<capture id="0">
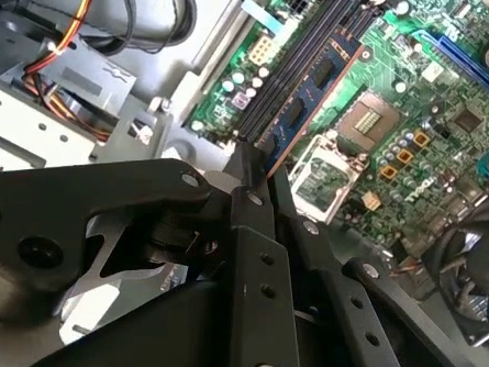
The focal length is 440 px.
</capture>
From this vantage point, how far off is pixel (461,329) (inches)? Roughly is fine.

~12 inches.

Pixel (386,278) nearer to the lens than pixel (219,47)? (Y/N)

Y.

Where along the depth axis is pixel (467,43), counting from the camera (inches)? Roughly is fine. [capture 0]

~13 inches.

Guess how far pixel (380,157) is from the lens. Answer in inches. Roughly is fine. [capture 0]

~14 inches.

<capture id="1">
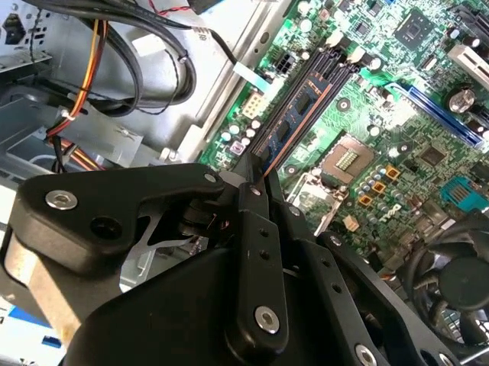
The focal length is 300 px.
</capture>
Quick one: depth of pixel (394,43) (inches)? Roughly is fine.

~9 inches.

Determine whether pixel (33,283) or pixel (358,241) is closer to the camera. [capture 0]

Pixel (33,283).

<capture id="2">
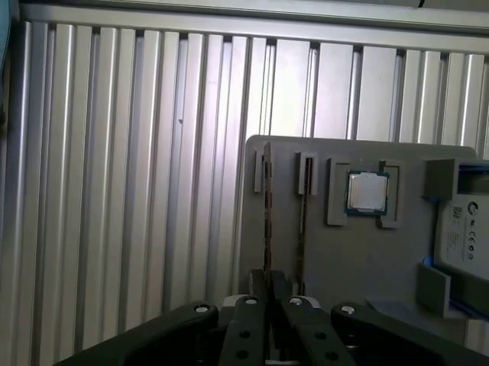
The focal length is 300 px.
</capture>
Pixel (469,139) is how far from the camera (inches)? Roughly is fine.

~11 inches.

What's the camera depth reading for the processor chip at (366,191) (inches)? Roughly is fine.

~10 inches.

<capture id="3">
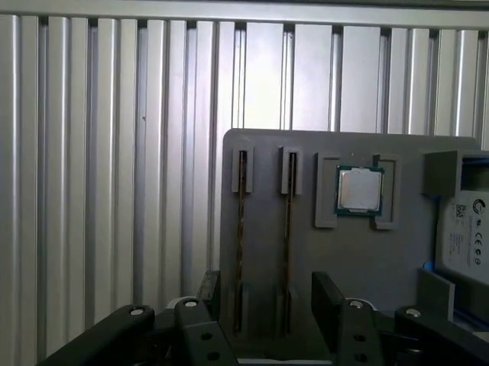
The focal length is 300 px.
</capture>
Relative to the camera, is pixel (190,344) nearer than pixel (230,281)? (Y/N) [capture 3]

Y.

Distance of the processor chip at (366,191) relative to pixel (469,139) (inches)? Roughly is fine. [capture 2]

~4 inches.

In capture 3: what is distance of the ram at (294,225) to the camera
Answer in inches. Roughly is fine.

~9 inches.

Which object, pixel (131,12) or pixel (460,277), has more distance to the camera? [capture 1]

Pixel (460,277).

